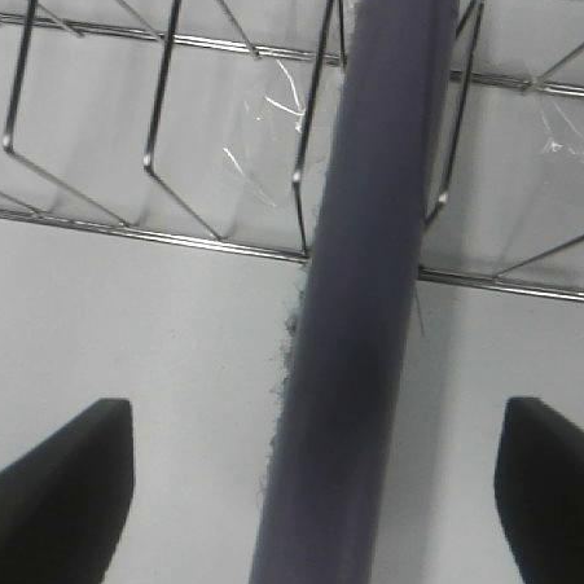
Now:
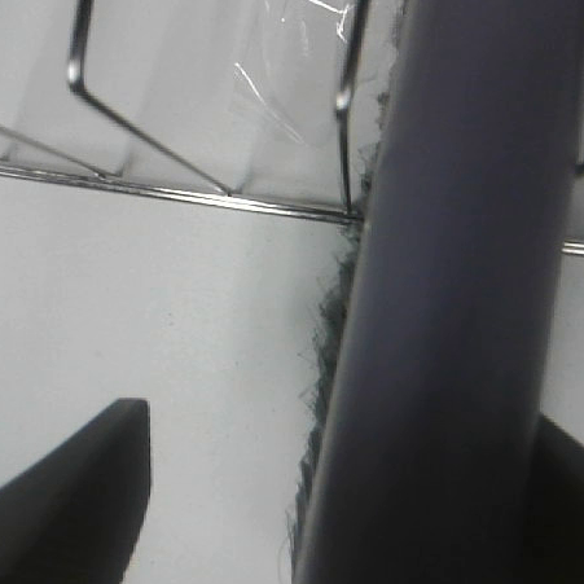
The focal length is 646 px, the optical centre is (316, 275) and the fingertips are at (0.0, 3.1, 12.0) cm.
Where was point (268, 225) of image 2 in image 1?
[247, 263]
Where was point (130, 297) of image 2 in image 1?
[142, 317]
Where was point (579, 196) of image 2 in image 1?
[466, 245]
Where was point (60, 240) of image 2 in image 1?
[90, 273]
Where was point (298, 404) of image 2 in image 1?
[269, 397]
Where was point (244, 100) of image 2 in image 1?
[230, 174]
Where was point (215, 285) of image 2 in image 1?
[207, 308]
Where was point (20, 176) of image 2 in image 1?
[62, 225]
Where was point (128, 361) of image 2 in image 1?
[140, 366]
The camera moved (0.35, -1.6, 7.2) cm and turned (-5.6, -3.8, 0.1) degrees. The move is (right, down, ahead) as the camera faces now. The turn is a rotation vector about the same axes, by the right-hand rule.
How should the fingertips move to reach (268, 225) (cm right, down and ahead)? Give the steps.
In image 1: (247, 263)
Lens distortion: small
Corrected for the turn = (247, 263) rotated by (5.6, 3.8, -0.1) degrees = (290, 200)
Parallax in y = 200 - 225 = -25 px
Pixels from centre = 200 - 275 = -75 px
Depth = (focal length * move down - pixels from centre * move ahead) / parallax = (646 * (-1.6) - (-75) * 7.2) / (-25) = (-1033.6 - (-540)) / (-25) = -493.6 / (-25) = 19.7 cm
Right of the camera = (x - centre x) * depth / focal length = (268 - 316) * 19.7 / 646 = -1.5 cm
Down from the camera = (y - centre y) * depth / focal length = (225 - 275) * 19.7 / 646 = -1.5 cm
Offset = (right, down, depth) - fingertips = (-1.5, -1.5, 19.7) - (0.0, 3.1, 12.0) = (-1.5, -4.6, 7.7) cm
Would the fingertips close on that exact spot? no
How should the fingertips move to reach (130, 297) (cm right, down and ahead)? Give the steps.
In image 1: (142, 317)
Lens distortion: small
Corrected for the turn = (142, 317) rotated by (5.6, 3.8, -0.1) degrees = (187, 254)
Parallax in x = 187 - 130 = 57 px
Pixels from centre = 187 - 316 = -129 px
Depth = (focal length * move right - pixels from centre * move ahead) / parallax = (646 * 0.35 - (-129) * 7.2) / 57 = (226.1 - (-928.8)) / 57 = 1154.9 / 57 = 20.3 cm
Right of the camera = (x - centre x) * depth / focal length = (130 - 316) * 20.3 / 646 = -5.8 cm
Down from the camera = (y - centre y) * depth / focal length = (297 - 275) * 20.3 / 646 = 0.7 cm
Offset = (right, down, depth) - fingertips = (-5.8, 0.7, 20.3) - (0.0, 3.1, 12.0) = (-5.8, -2.4, 8.3) cm
Would the fingertips close on that exact spot? no
